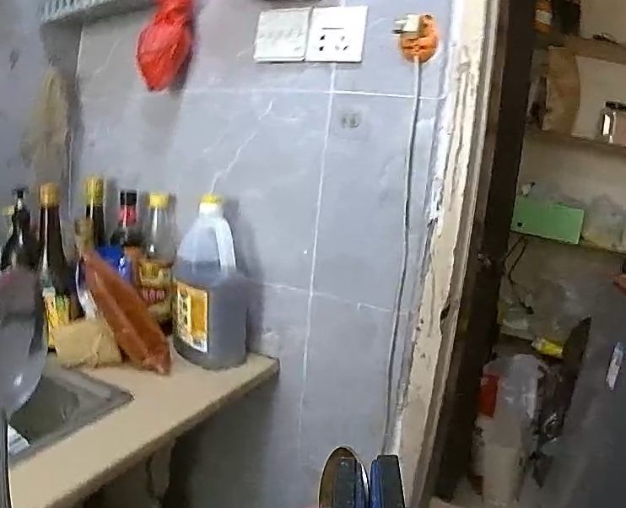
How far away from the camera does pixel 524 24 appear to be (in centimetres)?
137.1

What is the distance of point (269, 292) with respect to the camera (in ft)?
2.632

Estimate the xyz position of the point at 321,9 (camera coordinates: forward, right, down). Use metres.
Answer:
(0.697, 0.007, -0.357)

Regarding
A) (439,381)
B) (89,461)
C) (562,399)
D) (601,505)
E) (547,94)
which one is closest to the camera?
(89,461)

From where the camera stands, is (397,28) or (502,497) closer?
(397,28)

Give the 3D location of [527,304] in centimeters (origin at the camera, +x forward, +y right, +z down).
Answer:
(185.6, 81.5, 17.5)

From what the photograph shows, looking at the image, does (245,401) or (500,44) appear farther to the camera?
(245,401)

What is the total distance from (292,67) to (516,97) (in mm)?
931

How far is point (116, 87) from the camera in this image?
904 mm

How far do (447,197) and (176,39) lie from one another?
48.4 cm

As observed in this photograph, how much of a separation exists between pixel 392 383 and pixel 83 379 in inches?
17.86

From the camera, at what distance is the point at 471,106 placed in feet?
2.127

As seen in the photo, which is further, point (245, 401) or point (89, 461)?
point (245, 401)

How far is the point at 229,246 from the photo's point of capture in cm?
74.5

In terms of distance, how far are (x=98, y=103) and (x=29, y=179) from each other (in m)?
0.195

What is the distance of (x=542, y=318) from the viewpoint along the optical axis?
5.924 ft

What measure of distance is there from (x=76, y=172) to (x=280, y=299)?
53.2 cm

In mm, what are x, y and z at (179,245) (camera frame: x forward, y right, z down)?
(869, -228, -18)

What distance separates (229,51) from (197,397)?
0.526 metres

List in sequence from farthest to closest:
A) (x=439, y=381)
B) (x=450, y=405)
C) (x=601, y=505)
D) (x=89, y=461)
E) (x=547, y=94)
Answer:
(x=547, y=94), (x=601, y=505), (x=450, y=405), (x=439, y=381), (x=89, y=461)

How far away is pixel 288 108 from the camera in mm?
748

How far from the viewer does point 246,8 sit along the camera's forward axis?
755 mm

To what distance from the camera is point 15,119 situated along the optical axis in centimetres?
84.8
